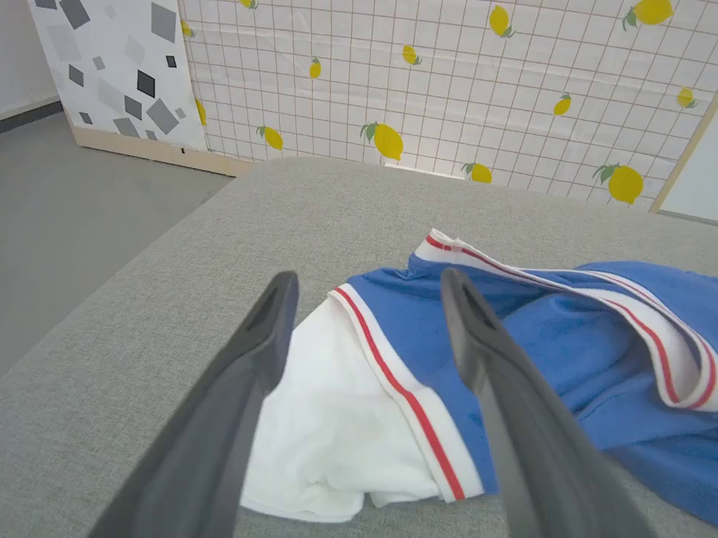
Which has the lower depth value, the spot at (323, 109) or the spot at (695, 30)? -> the spot at (695, 30)
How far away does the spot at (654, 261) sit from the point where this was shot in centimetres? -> 33.2 cm
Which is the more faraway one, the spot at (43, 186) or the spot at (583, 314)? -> the spot at (43, 186)
